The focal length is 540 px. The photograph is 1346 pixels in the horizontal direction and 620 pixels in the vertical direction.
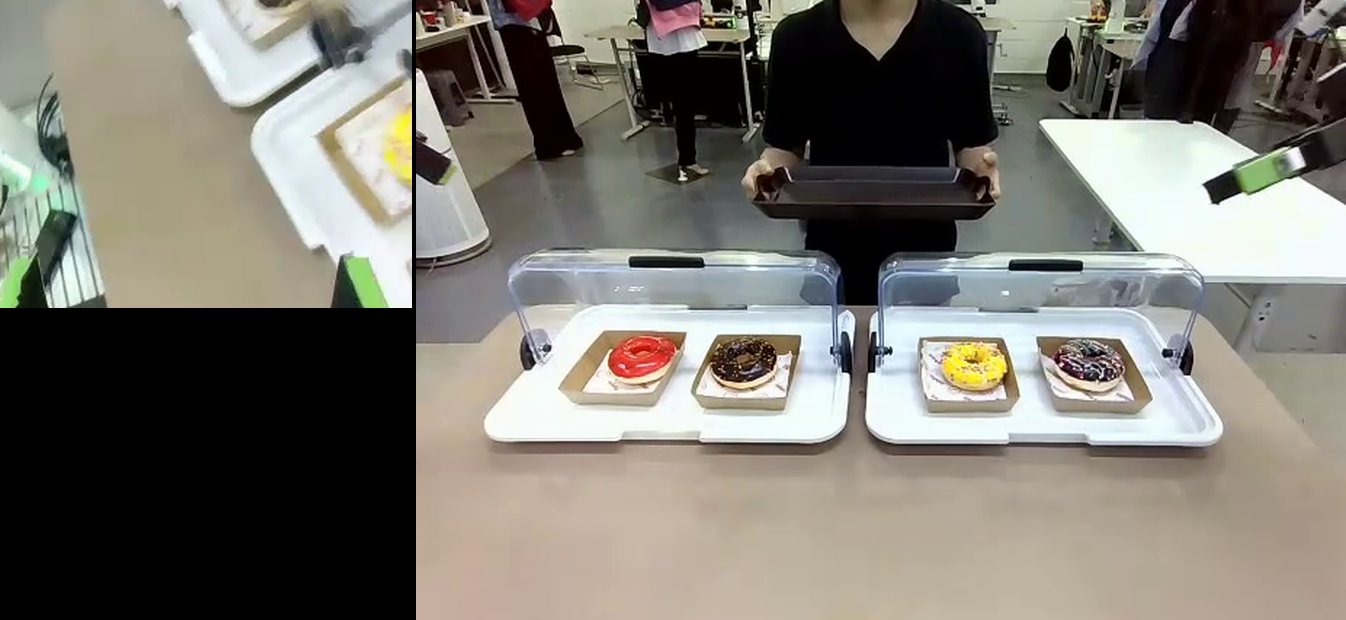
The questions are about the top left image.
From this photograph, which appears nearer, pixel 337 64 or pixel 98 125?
pixel 337 64

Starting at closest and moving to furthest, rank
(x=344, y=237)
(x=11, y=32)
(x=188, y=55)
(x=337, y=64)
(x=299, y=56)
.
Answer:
(x=344, y=237) < (x=337, y=64) < (x=299, y=56) < (x=188, y=55) < (x=11, y=32)

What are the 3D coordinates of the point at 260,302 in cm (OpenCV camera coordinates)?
(5.6, 15.1, 52.9)

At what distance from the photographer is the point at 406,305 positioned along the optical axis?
449mm

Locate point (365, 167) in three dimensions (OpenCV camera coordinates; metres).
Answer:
(0.166, 0.016, 0.542)

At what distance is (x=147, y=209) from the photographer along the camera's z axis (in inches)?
26.23

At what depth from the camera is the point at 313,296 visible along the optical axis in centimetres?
50.6

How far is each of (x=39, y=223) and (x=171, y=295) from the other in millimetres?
473

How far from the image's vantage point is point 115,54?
876 mm

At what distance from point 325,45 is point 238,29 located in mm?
170

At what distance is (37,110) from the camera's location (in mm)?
1112

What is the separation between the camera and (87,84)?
869 millimetres

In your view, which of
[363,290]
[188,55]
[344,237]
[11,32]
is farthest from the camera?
[11,32]

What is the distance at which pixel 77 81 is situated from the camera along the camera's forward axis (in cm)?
89.3

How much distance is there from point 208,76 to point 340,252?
33.1 centimetres

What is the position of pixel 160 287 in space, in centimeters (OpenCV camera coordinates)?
(-5.0, 15.3, 59.6)

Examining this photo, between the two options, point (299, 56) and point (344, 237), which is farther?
point (299, 56)

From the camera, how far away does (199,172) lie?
65.7 cm

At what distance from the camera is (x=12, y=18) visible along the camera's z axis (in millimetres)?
3126

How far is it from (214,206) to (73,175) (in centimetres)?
44.8

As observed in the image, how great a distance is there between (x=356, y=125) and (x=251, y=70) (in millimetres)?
174

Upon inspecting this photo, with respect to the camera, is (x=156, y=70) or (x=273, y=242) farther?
(x=156, y=70)

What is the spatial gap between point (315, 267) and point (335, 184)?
3.52 inches
